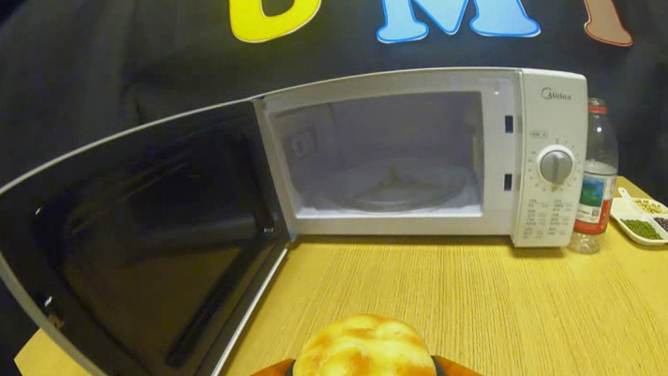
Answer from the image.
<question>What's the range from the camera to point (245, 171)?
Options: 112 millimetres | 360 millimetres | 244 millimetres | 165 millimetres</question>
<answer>360 millimetres</answer>
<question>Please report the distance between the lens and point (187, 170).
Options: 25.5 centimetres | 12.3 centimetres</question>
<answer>25.5 centimetres</answer>
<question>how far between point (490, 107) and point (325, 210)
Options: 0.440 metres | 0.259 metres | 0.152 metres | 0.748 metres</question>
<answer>0.259 metres</answer>
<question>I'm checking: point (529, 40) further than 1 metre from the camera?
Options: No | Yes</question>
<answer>No</answer>
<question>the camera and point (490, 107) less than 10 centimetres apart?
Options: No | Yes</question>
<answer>No</answer>
